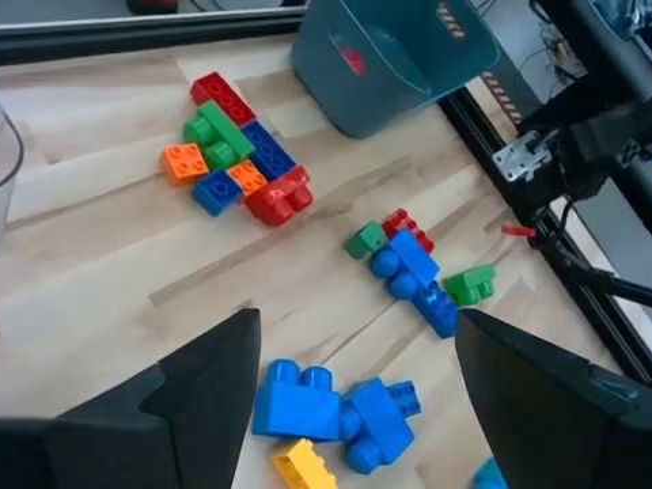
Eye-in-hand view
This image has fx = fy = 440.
Prompt: For point <398, 140> and point <273, 129>, how much farther from the camera is the first, in millimetres? Number only.
Response: 117

Prompt: Point <423, 97> closer than 230 mm to the lens? Return a boolean.
Response: false

Prompt: i need the depth for point <276, 412>
Measure in millimetres. Number only.
Response: 334

Prompt: Depth estimate for point <165, 189>, please. Measure in millimetres. Number only.
Response: 395

Prompt: the depth at point <137, 341>, in millimetres? Number only.
Response: 331

